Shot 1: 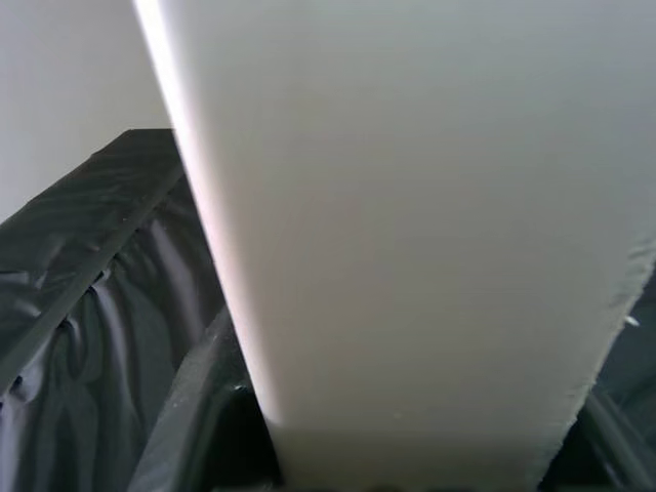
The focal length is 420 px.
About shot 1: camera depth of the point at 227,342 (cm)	6.6
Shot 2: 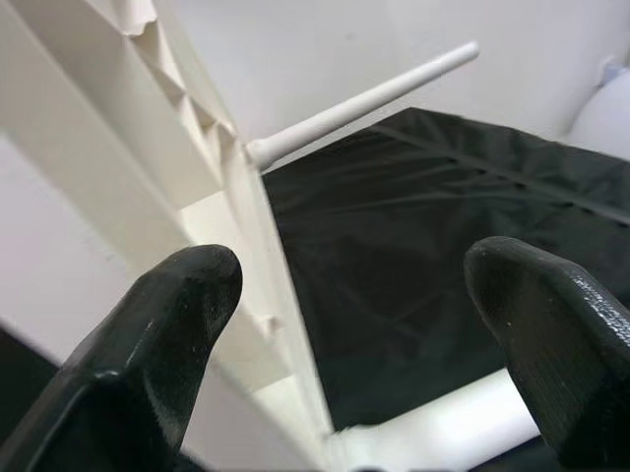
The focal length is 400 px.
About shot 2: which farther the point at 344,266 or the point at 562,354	point at 344,266
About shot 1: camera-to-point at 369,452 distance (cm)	5.9
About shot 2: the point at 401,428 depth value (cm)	23.8
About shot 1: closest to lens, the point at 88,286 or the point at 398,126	point at 398,126
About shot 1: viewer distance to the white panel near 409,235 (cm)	4.8
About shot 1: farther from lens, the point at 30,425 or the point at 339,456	point at 30,425
